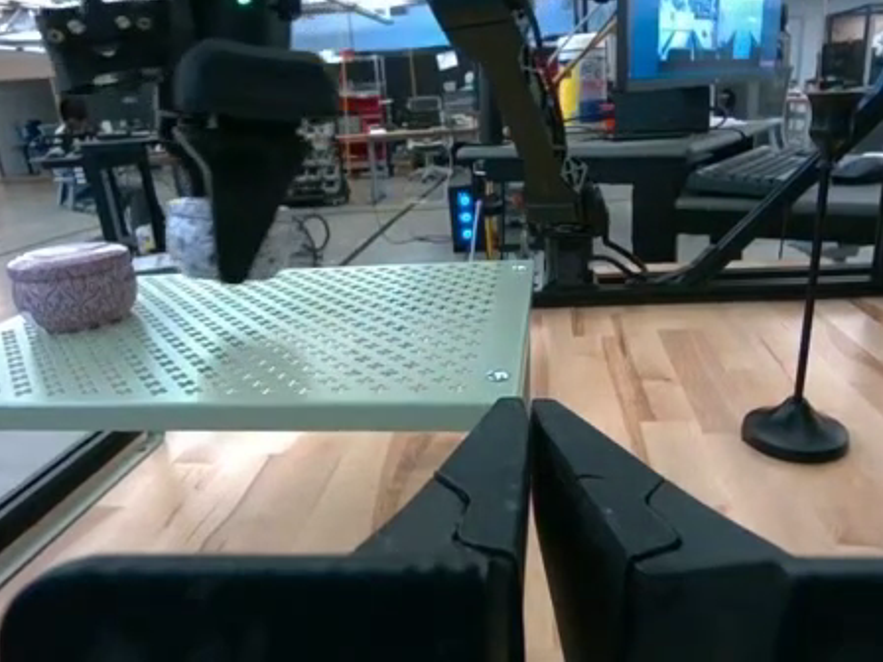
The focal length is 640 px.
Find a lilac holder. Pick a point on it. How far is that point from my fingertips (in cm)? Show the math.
Where the fingertips would meet: pixel (530, 423), depth ≈ 11.0 cm
Lilac holder: pixel (73, 286), depth ≈ 37.7 cm
Ahead = object depth − fingertip depth = 37.7 − 11.0 = 26.7 cm
Right of the fingertips ≈ -24.6 cm
Down from the fingertips ≈ -3.4 cm
Distance = √(ahead² + right² + down²) = √(26.7² + (-24.6)² + (-3.4)²) = 36.5 cm
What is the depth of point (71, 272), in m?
0.375
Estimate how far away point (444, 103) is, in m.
4.048
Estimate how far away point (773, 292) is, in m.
0.753
